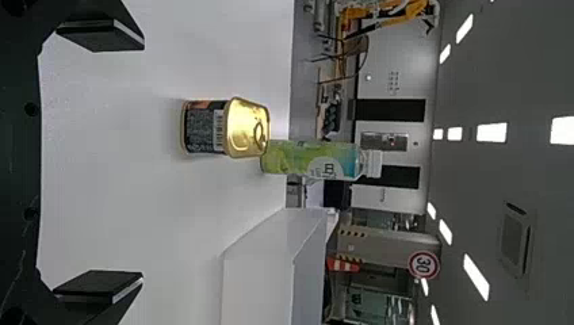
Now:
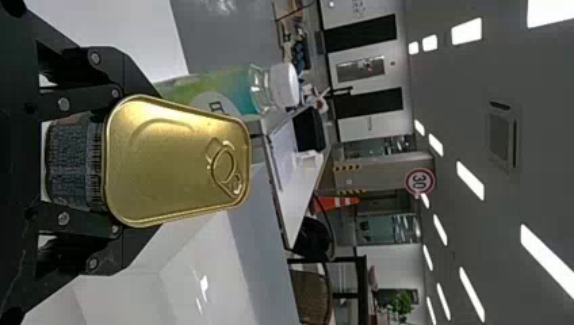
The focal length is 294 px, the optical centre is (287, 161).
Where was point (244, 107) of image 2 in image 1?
[348, 171]
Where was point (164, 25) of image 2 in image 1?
[285, 97]
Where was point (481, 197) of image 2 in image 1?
[485, 297]
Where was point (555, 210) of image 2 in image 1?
out of view
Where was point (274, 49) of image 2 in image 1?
[311, 107]
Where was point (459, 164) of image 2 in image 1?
[467, 257]
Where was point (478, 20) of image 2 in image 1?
[504, 125]
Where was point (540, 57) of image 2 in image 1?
[560, 172]
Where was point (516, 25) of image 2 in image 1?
[539, 137]
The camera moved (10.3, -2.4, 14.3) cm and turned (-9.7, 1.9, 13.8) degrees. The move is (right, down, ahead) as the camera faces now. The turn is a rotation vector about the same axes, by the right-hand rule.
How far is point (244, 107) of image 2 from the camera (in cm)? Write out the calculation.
In image 1: (348, 171)
Lens distortion: small
Corrected for the turn = (348, 171) rotated by (9.7, -1.9, -13.8) degrees = (333, 108)
Disparity in x = 333 - 244 = 89 px
Pixels from centre = 333 - 287 = 46 px
Depth = (focal length * move right - pixels from centre * move ahead) / disparity = (294 * 10.3 - 46 * 14.3) / 89 = (3028.2 - 657.8) / 89 = 2370.4 / 89 = 26.6 cm
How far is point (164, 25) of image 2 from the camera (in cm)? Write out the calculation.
In image 1: (285, 97)
Lens distortion: small
Corrected for the turn = (285, 97) rotated by (9.7, -1.9, -13.8) degrees = (253, 46)
Disparity in x = 253 - 164 = 89 px
Pixels from centre = 253 - 287 = -34 px
Depth = (focal length * move right - pixels from centre * move ahead) / disparity = (294 * 10.3 - (-34) * 14.3) / 89 = (3028.2 - (-486.2)) / 89 = 3514.4 / 89 = 39.5 cm
